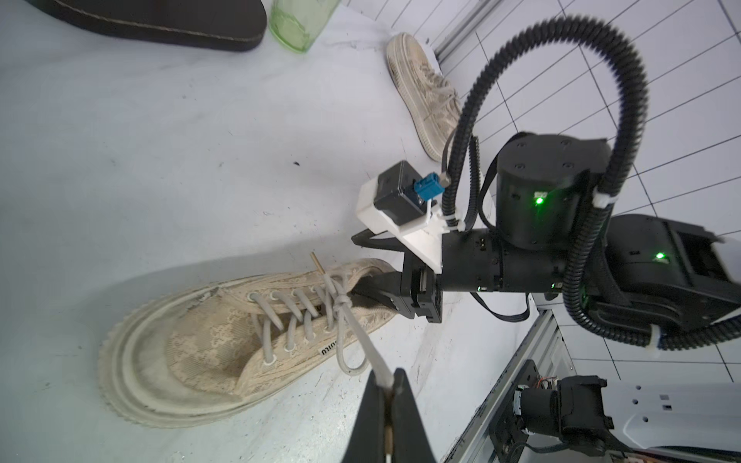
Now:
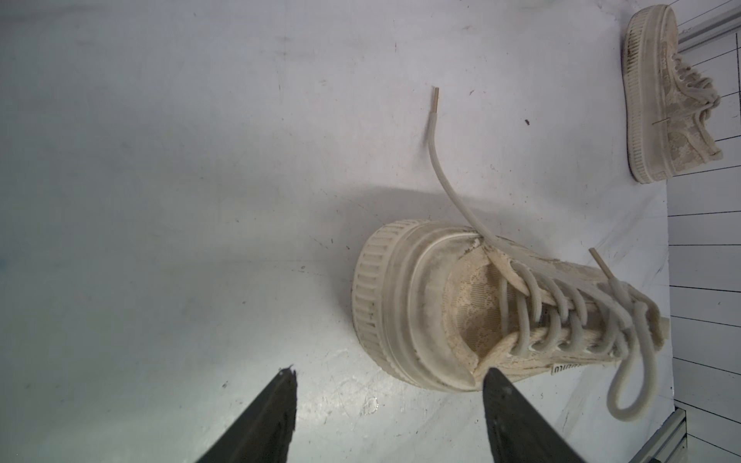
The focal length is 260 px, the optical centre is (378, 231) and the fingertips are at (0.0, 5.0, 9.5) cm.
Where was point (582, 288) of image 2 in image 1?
[308, 290]
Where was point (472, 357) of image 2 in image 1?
[226, 382]
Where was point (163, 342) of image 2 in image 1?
out of view
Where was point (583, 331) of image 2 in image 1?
[312, 322]
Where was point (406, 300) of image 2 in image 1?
[122, 373]
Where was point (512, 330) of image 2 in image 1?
[260, 346]
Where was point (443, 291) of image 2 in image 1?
[165, 349]
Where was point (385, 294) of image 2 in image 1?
[104, 376]
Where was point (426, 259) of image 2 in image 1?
[139, 334]
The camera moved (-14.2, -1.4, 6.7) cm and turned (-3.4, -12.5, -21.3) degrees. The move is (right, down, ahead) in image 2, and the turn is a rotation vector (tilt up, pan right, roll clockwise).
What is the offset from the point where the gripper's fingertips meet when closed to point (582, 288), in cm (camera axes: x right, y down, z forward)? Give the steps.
Match in image 1: (308, 290)
Lens distortion: small
Without the rotation = (308, 290) rotated by (3.4, 12.5, 21.3) degrees = (353, 254)
Parallax in x = 353 − 582 = -229 px
Pixels from centre = 353 − 378 = -25 px
Depth = (focal length × move right − pixels from centre × move ahead) / parallax = (260 × (-14.2) − (-25) × 6.7) / (-229) = (-3692 − (-167.5)) / (-229) = -3524.5 / (-229) = 15.4 cm
Right of the camera ≈ 12.1 cm
Down from the camera ≈ 3.2 cm
From the fingertips = (right, down, depth) − fingertips = (12.1, 3.2, 15.4) − (0.0, 5.0, 9.5) = (12.1, -1.8, 5.9) cm
Is that point where the fingertips would close? no
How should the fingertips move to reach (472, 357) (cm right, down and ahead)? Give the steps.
Match in image 1: (226, 382)
Lens distortion: small
Without the rotation = (226, 382) rotated by (3.4, 12.5, 21.3) degrees = (262, 301)
Parallax in x = 262 − 472 = -210 px
Pixels from centre = 262 − 378 = -116 px
Depth = (focal length × move right − pixels from centre × move ahead) / parallax = (260 × (-14.2) − (-116) × 6.7) / (-210) = (-3692 − (-777.2)) / (-210) = -2914.8 / (-210) = 13.9 cm
Right of the camera ≈ 5.0 cm
Down from the camera ≈ 6.3 cm
From the fingertips = (right, down, depth) − fingertips = (5.0, 6.3, 13.9) − (0.0, 5.0, 9.5) = (5.0, 1.3, 4.4) cm
Is that point where the fingertips would close? no
